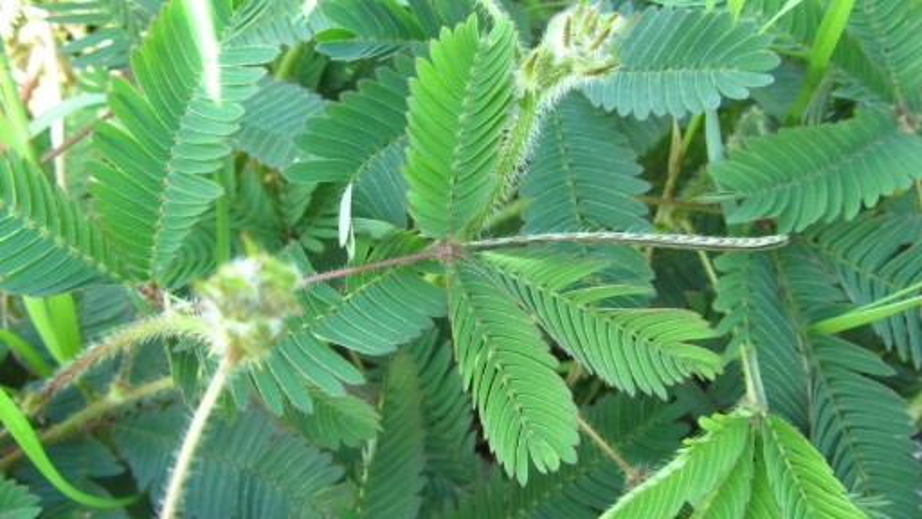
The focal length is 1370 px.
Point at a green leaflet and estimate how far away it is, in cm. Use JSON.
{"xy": [605, 328], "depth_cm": 26.2}
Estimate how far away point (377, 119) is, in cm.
27.9
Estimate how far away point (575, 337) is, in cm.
26.2
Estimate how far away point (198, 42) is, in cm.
26.2
